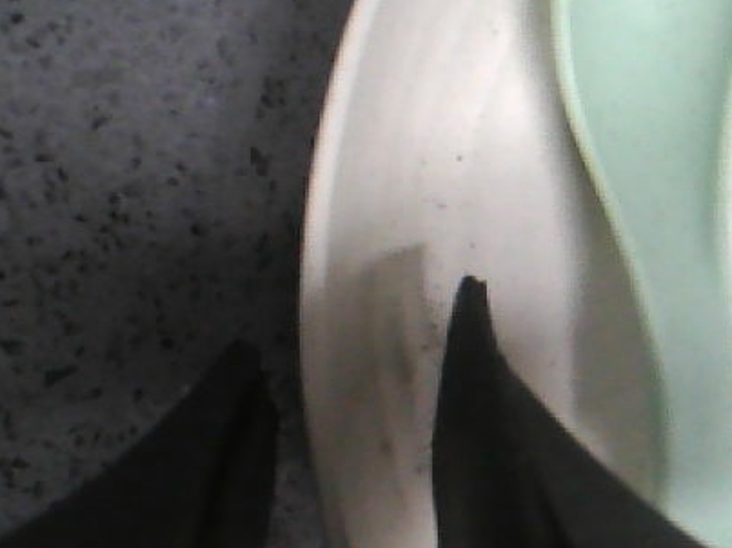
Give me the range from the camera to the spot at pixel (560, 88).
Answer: Approximately 0.139 m.
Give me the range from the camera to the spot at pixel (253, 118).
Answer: Approximately 0.134 m.
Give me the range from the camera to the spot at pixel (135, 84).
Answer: Approximately 0.128 m.
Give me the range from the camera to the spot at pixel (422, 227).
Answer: Approximately 0.138 m.
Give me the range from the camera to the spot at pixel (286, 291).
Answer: Approximately 0.139 m.
